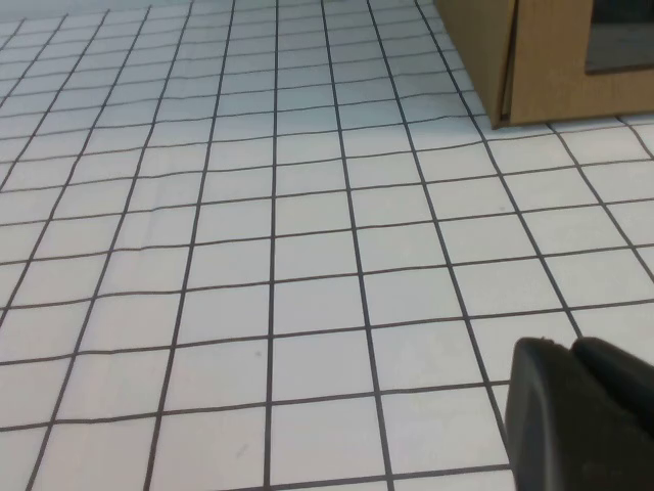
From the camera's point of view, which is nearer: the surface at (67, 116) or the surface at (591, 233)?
surface at (591, 233)

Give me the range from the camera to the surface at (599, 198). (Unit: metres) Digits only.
0.365

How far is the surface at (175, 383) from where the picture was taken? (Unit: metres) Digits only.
0.292

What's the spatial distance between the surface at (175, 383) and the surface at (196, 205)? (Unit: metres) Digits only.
0.147

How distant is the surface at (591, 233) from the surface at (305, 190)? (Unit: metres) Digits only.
0.174

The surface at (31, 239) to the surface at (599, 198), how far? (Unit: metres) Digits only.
0.346

